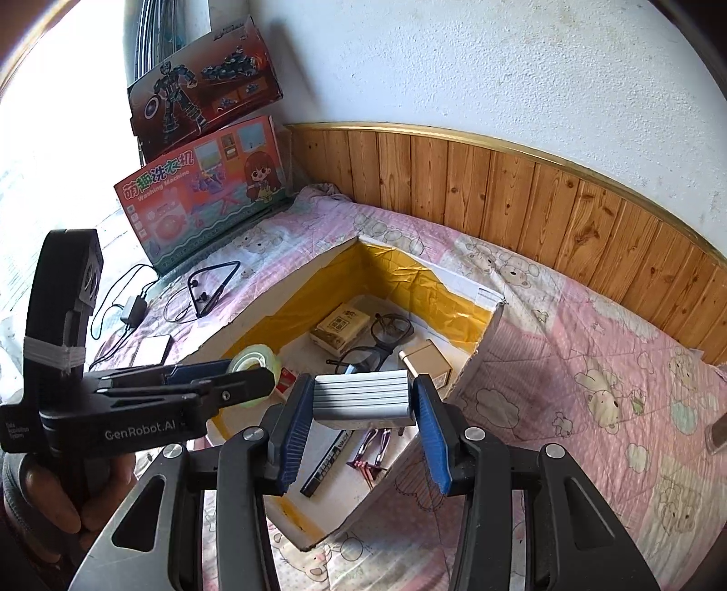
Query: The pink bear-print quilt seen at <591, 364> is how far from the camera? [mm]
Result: Approx. 323 mm.
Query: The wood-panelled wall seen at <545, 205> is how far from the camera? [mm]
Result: Approx. 426 mm.
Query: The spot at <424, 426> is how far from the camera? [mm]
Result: Approx. 96 mm.
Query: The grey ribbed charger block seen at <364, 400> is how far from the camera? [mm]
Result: Approx. 112 mm.
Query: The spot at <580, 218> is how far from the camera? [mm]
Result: Approx. 387 mm.
